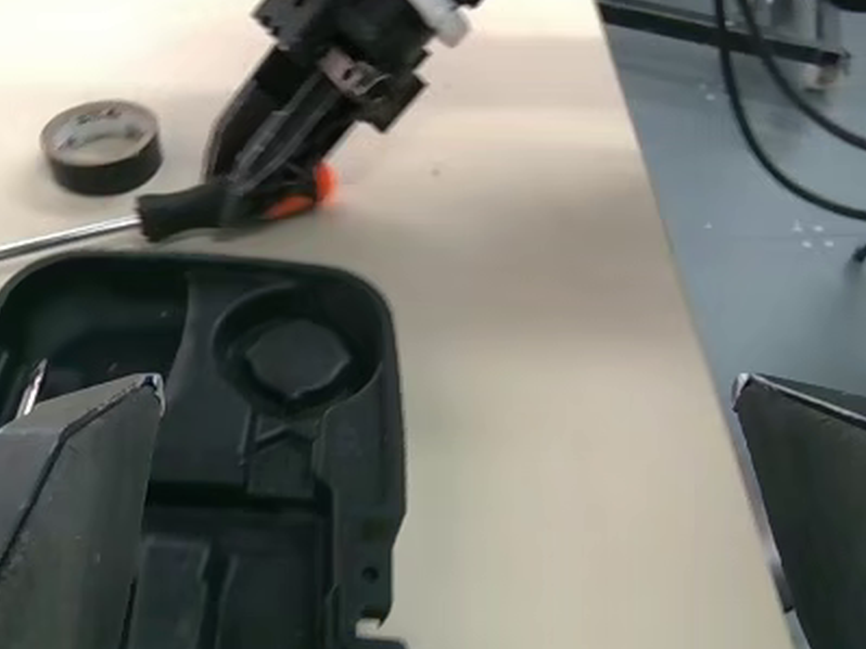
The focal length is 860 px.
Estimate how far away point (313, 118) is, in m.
0.330
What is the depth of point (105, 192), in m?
0.367
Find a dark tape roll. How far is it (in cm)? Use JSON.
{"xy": [100, 146], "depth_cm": 37.1}
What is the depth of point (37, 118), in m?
0.403
